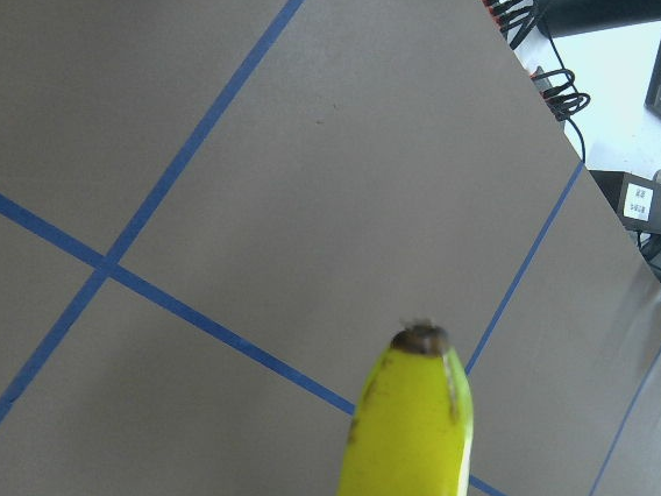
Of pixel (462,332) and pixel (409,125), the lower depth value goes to pixel (409,125).
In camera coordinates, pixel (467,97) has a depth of 538mm.
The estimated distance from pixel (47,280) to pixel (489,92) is 441mm.
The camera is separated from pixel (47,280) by 357mm.
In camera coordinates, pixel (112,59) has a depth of 356mm.
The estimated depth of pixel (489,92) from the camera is 555mm.
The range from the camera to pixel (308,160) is 451mm.
